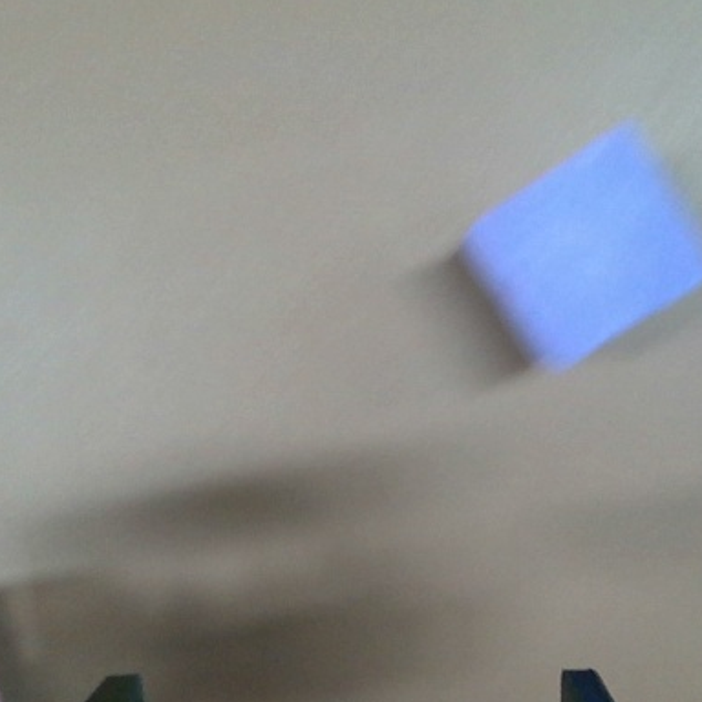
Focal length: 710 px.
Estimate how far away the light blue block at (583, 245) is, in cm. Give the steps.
Real size: about 5.7 cm
Endpoints: (540, 177), (633, 324)
Size in the image = sqrt((633 - 540)^2 + (324 - 177)^2) = 174 px
Distance = focal length * real size / size in the image = 710 * 5.7 / 174 = 23.3 cm
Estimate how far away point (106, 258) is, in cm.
29.5
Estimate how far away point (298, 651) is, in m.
0.316
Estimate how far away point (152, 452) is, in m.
0.306
